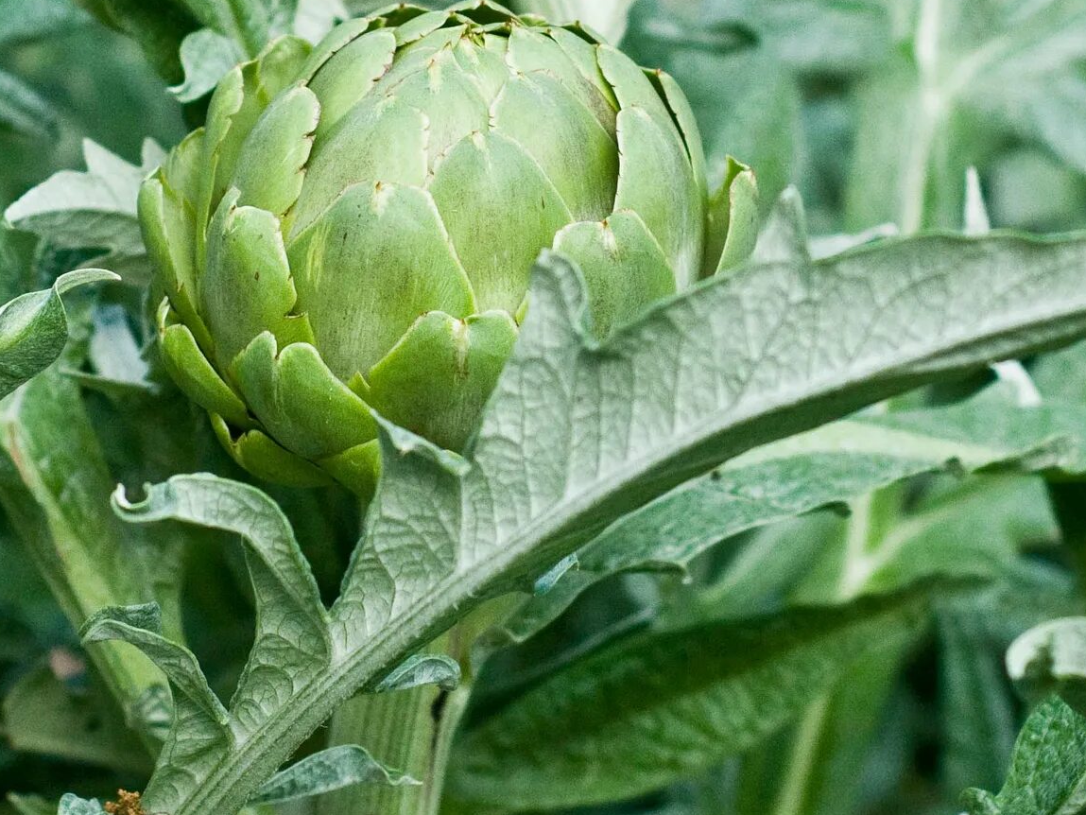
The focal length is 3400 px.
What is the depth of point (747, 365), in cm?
55.9
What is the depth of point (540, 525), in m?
0.577
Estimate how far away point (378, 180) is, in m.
0.588
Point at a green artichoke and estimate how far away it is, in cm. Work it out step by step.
Position in the image: (408, 225)
Endpoints: (159, 338), (686, 106)
Span in the image = sqrt((686 - 159)^2 + (338 - 106)^2) = 576 px
Real span ≈ 10.1 cm
Depth = focal length * real span / span in the image = 3400 * 10.1 / 576 = 59.6 cm
